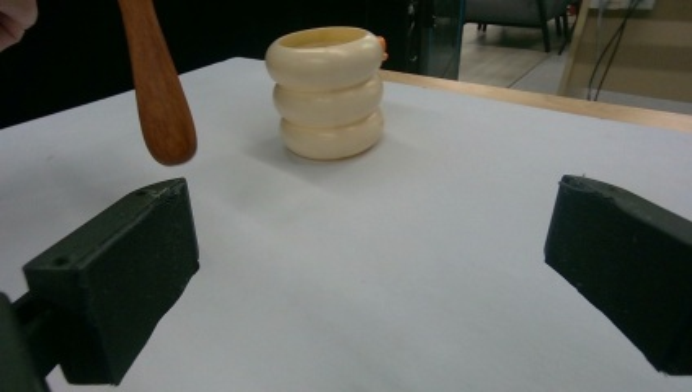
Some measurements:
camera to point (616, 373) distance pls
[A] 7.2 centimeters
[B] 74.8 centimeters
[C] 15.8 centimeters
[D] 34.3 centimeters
C
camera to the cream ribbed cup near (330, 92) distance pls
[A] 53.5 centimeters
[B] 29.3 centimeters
B
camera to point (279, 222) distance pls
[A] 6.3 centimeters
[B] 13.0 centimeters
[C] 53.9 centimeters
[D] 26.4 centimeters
D
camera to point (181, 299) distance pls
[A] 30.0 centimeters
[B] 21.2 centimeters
B
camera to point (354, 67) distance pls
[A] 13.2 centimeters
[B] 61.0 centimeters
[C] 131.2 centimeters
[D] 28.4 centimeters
D
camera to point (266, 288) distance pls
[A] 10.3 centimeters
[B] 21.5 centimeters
B
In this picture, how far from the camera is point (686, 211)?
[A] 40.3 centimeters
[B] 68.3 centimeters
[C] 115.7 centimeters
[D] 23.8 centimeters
D
